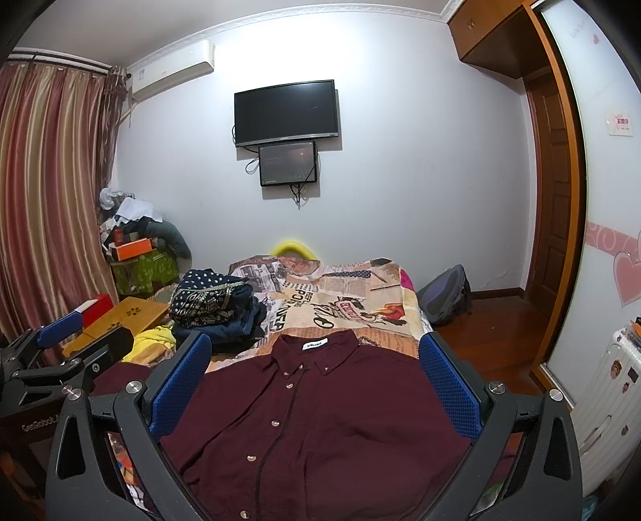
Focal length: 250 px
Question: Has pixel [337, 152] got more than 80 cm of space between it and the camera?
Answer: Yes

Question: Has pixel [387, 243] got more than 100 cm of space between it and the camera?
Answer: Yes

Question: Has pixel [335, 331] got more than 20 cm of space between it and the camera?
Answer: Yes

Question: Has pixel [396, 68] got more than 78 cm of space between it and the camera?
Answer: Yes

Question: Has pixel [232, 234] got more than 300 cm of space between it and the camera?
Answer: No

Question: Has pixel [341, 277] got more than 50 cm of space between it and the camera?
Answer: Yes

